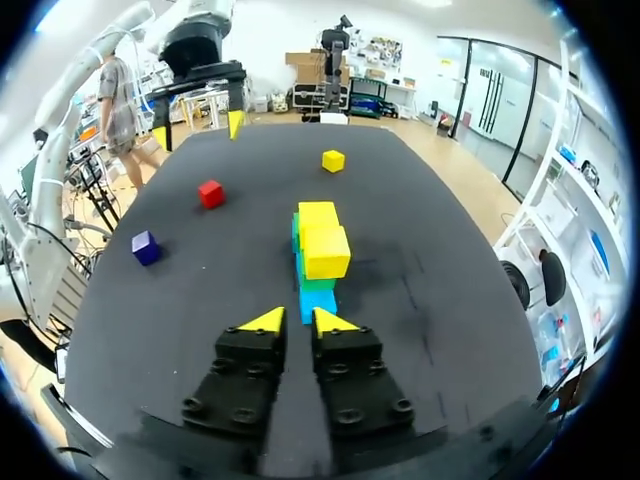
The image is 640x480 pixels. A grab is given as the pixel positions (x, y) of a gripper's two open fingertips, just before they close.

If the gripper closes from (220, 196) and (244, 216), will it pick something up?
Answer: No

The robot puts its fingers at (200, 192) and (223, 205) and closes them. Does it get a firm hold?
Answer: Yes

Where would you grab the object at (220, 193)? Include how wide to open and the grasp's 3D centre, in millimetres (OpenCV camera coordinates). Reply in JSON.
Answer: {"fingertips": [[193, 211], [231, 187]], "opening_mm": 80, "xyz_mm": [-151, -56, 315]}

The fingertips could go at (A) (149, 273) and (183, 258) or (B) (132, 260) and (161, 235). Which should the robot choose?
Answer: B

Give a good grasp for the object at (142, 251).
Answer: [[134, 259], [163, 244]]

